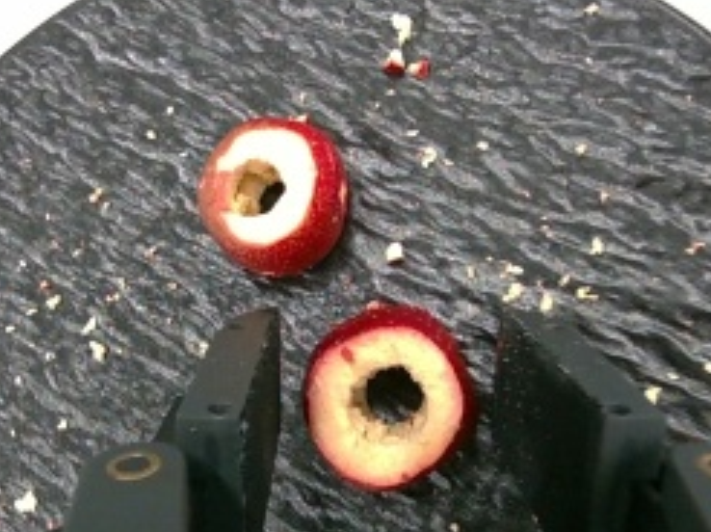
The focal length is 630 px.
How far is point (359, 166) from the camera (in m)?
0.126
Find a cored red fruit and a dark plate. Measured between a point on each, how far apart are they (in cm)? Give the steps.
Cored red fruit: pixel (388, 383), depth ~ 11.3 cm
Dark plate: pixel (651, 154), depth ~ 10.8 cm
Gap across the image ~ 6.0 cm
Depth gap = 11.3 - 10.8 = 0.5 cm
Distance = sqrt(gap across the image**2 + depth gap**2) = sqrt(6.0**2 + 0.5**2) = 6.0 cm
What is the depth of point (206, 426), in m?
0.069
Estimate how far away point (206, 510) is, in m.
0.070
